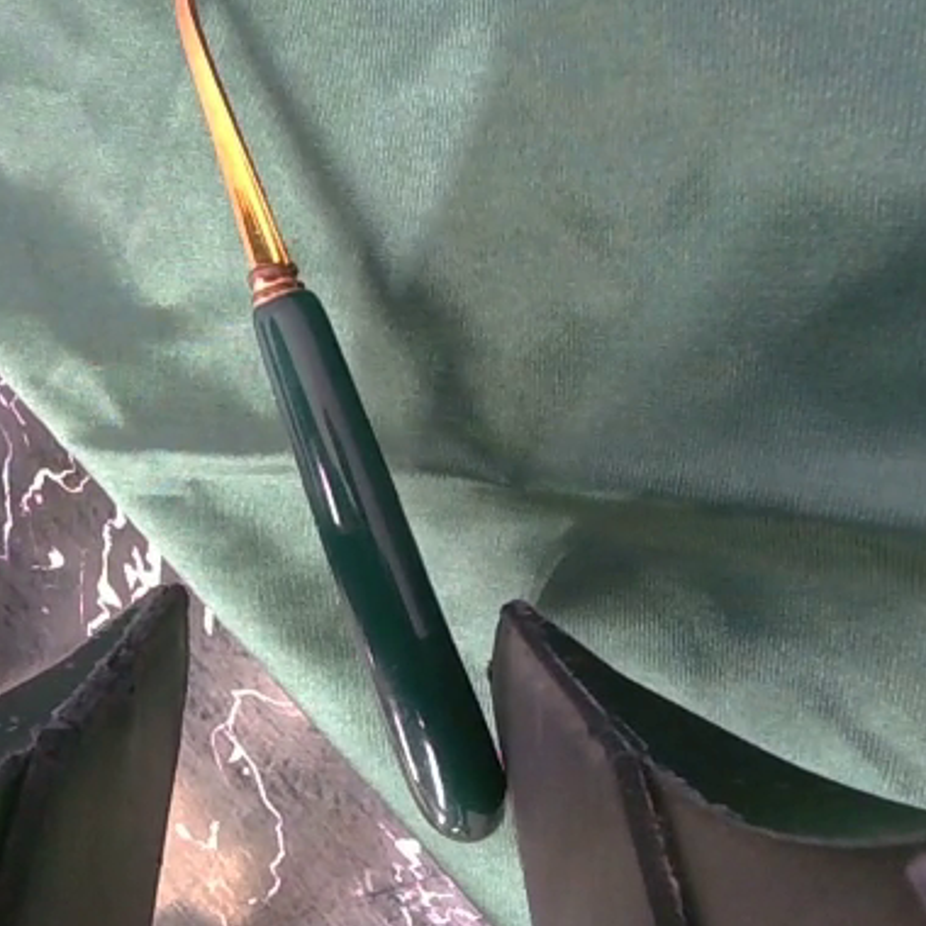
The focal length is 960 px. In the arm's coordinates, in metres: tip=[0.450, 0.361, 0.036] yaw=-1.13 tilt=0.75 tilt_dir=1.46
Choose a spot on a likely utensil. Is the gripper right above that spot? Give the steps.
Likely utensil: pixel (432, 707)
Where the gripper would land: (403, 557)
Error right in the image ≈ 0.024 m
Error up in the image ≈ -0.001 m
Image right, in the arm's axes = (cos(yaw), sin(yaw)) = (cos(-1.13), sin(-1.13)) = (0.427, -0.904)
Image up, in the arm's axes = (-sin(yaw), cos(yaw)) = (0.904, 0.427)
Move = error right × image right + error up × image up = 0.024 × (0.427, -0.904) + (-0.001) × (0.904, 0.427) = (0.009, -0.022) m
Target = tip + move = (0.450, 0.361) + (0.009, -0.022) = (0.459, 0.339) m
Length of the move = √(0.009² + (-0.022)²) = 0.024 m
Lined up (within 0.02 m)? 0.024 ≥ 0.02, so no
